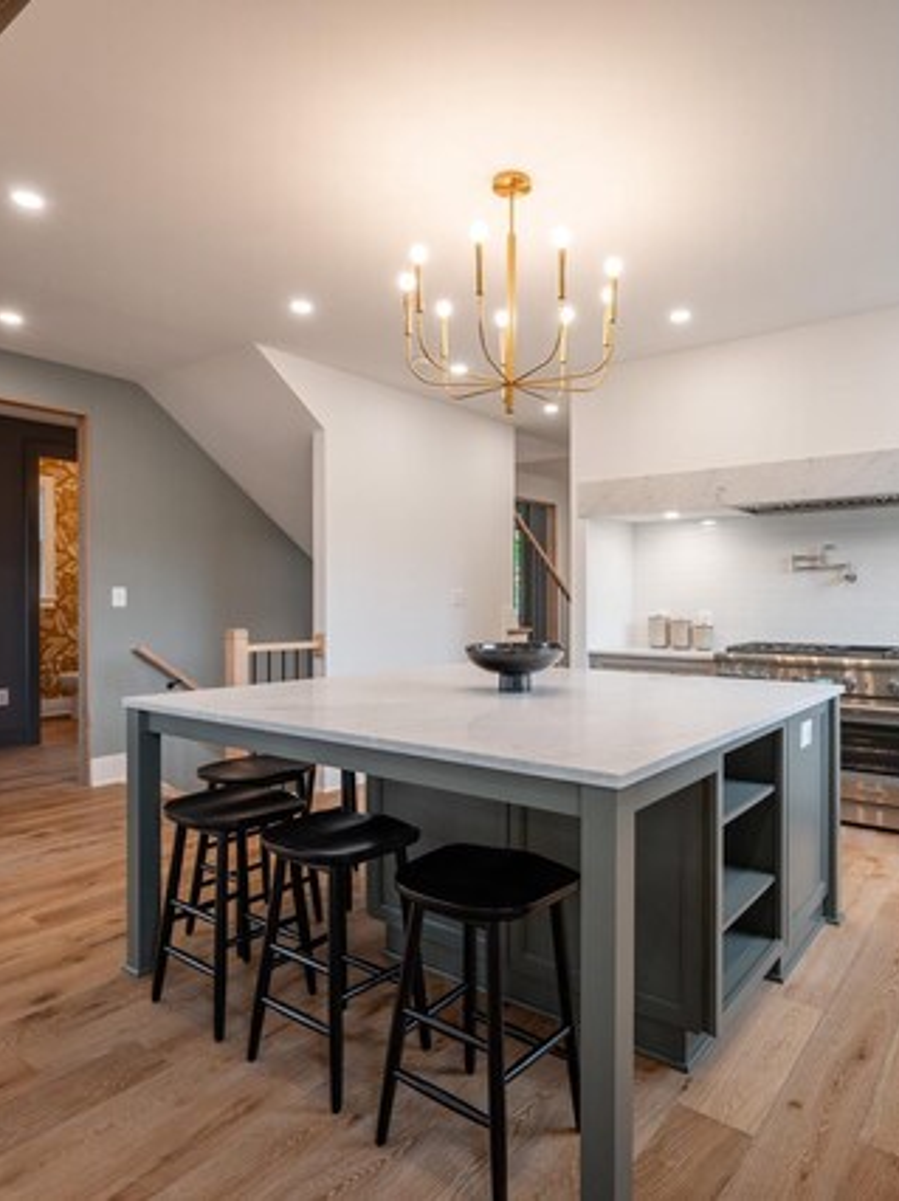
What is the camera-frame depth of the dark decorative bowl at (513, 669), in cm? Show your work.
Edges: (465, 654), (561, 654)
Physical span across the view ~ 31.9 cm
Apparent span = 561 - 465 = 96 px
Focal length ~ 780 px
Depth = focal length * physical span / apparent span = 780 * 31.9 / 96 = 259.2 cm
